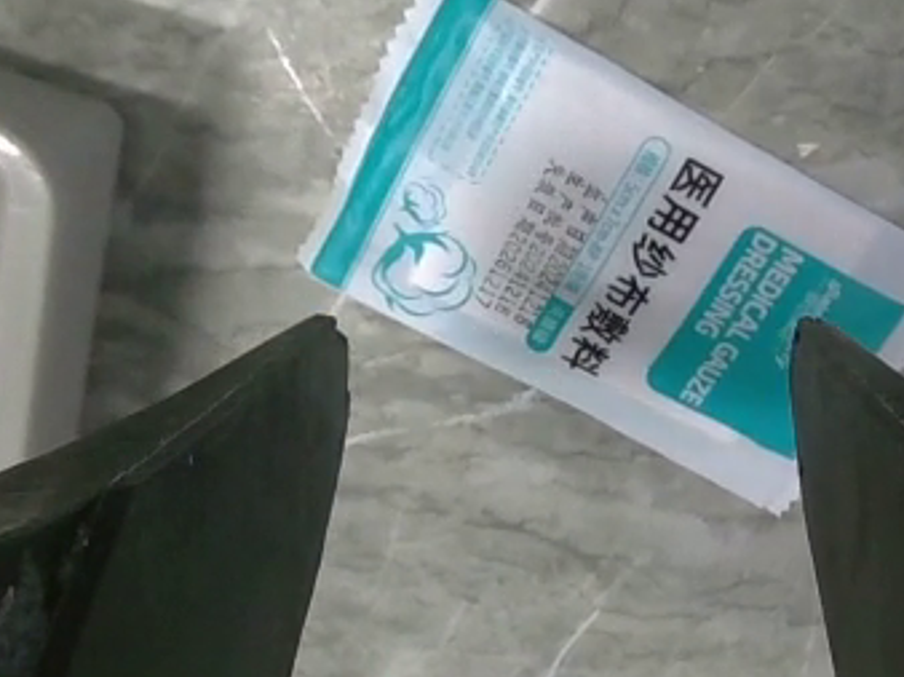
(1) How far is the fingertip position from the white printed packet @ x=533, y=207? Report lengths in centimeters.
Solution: 3.6 centimetres
